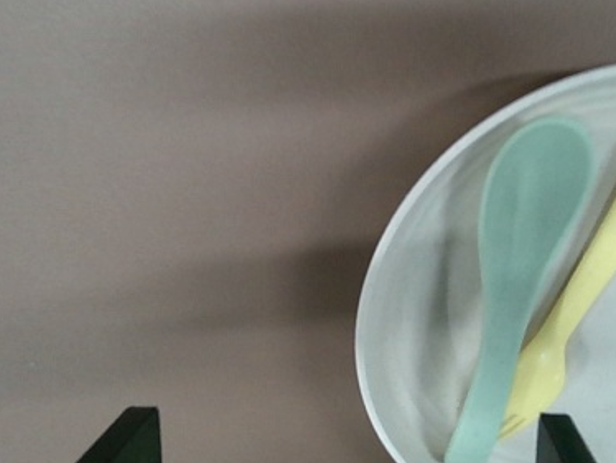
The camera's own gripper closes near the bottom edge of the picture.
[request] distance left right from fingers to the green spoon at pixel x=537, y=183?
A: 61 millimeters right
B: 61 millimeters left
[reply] A
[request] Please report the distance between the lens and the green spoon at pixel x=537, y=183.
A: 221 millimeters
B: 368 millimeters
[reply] A
